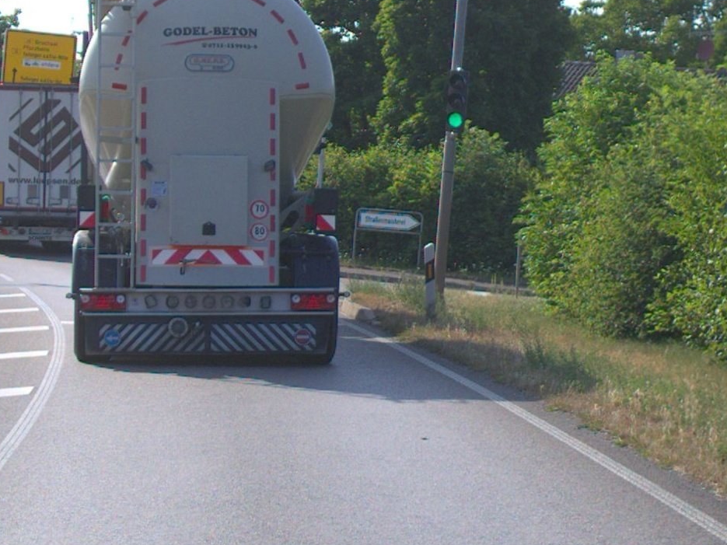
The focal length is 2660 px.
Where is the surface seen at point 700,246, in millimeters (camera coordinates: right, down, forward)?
(3846, -293, 30443)

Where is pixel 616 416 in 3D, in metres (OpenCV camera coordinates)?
(1.81, 1.02, 19.15)

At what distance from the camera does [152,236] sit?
84.6ft

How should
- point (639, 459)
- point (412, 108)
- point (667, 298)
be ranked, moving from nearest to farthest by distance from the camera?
1. point (639, 459)
2. point (667, 298)
3. point (412, 108)

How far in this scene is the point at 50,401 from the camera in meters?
20.4

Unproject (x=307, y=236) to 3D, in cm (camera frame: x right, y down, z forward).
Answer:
(-55, -35, 2602)

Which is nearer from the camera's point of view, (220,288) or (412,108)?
(220,288)

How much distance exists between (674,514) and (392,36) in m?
56.4

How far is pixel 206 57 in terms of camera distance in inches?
978

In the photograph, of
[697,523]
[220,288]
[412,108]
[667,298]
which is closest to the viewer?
[697,523]

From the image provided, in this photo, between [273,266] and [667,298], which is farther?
[667,298]

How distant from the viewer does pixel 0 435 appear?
687 inches

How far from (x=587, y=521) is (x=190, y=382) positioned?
383 inches

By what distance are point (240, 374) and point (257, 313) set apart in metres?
0.89

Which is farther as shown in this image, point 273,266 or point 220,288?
point 220,288

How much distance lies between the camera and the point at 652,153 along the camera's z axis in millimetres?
33101

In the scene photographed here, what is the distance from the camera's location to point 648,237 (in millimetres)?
31017

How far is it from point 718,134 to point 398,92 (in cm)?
3875

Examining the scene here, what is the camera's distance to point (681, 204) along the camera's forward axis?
31.5 metres

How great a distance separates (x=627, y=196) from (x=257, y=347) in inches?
338

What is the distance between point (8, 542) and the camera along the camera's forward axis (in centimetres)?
1200

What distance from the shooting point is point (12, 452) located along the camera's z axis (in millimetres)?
16260

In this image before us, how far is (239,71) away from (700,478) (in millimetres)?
10458
